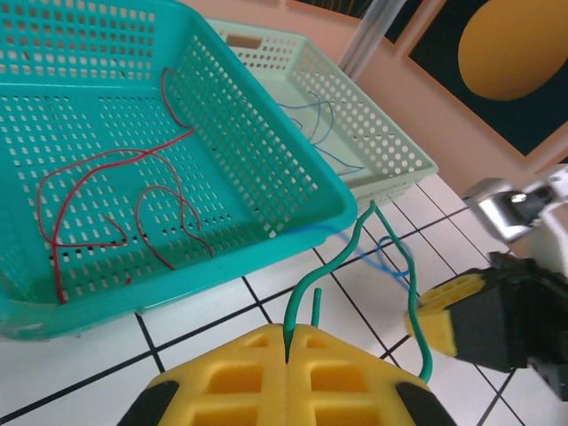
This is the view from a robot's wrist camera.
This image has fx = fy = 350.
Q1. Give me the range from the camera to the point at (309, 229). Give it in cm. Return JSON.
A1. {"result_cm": 25.5}

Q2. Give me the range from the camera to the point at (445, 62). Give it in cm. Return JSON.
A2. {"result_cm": 67.9}

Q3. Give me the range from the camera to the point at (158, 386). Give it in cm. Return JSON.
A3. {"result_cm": 6.3}

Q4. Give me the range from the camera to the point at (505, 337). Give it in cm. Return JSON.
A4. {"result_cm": 22.8}

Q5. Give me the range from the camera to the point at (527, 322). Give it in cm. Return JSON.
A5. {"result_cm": 23.0}

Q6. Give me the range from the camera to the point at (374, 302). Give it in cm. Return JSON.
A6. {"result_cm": 38.4}

